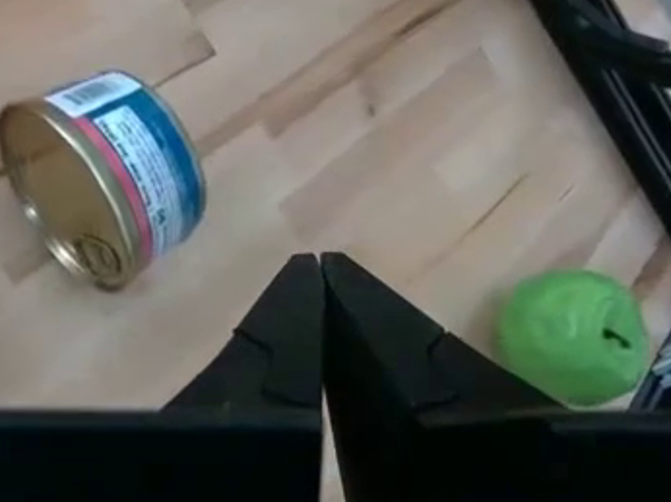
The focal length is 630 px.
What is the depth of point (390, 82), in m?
0.410
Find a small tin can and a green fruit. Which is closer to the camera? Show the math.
Small tin can: pixel (99, 159), depth ≈ 21.9 cm
Green fruit: pixel (575, 342), depth ≈ 34.8 cm
Compare the depths: 21.9 < 34.8
Closer to the camera: small tin can
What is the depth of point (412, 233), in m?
0.389
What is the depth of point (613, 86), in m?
0.501
